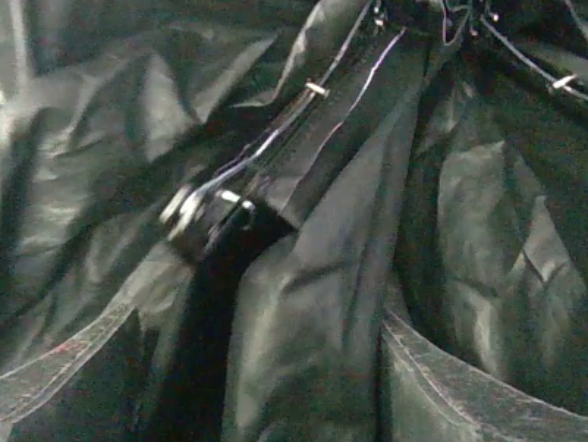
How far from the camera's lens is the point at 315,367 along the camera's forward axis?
10.5 centimetres

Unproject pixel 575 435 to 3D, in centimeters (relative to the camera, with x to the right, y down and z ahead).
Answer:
(3.2, 2.5, 6.6)

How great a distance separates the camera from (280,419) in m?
0.104

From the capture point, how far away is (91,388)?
4.04 inches

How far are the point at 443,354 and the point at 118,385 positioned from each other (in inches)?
2.64

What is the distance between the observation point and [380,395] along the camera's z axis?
11.2 cm

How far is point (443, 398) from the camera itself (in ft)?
0.272

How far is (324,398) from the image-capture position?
105 mm

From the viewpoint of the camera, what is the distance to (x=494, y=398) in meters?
0.084

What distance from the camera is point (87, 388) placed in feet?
0.331

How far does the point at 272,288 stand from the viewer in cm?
10.6

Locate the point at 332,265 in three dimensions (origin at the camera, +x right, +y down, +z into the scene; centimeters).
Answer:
(0.7, 0.9, 11.1)

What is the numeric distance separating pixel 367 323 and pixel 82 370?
0.177 ft

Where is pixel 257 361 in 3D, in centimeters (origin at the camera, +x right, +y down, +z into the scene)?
(-0.7, 2.6, 10.4)
